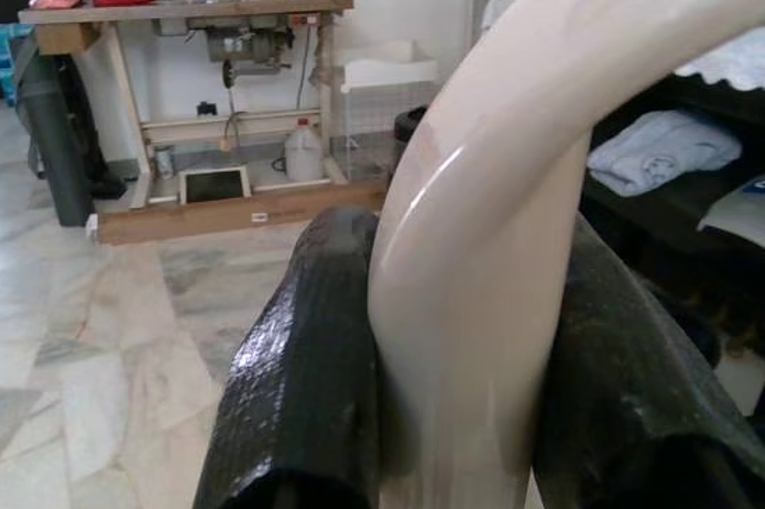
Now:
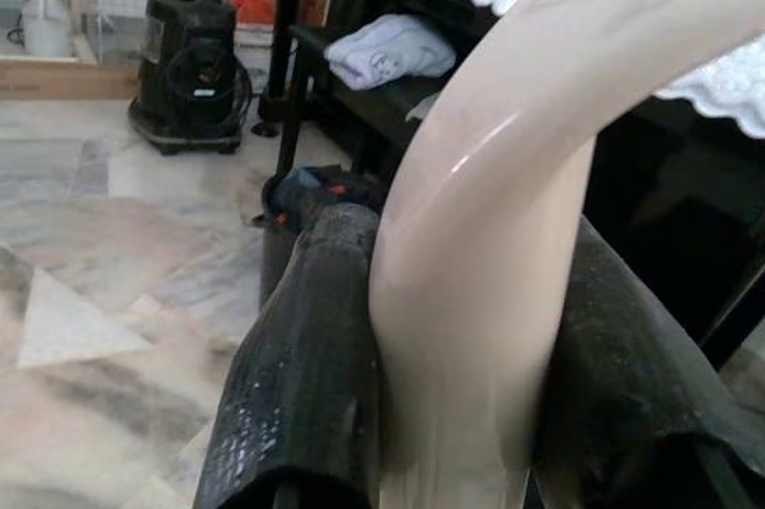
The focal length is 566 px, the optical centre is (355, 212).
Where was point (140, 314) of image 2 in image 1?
hidden
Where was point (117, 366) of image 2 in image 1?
hidden
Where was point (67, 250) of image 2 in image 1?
hidden
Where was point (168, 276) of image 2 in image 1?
hidden
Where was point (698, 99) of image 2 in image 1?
out of view
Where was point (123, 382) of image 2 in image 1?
hidden
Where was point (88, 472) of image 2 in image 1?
out of view
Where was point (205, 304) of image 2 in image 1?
hidden
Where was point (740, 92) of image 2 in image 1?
out of view
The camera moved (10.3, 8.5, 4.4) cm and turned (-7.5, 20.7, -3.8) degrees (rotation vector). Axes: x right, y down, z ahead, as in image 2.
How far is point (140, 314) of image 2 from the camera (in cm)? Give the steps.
In image 1: hidden, so can't triangulate
Depth by eye ≈ 104.6 cm
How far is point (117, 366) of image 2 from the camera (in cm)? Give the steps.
In image 1: hidden, so can't triangulate
Depth by eye ≈ 94.7 cm
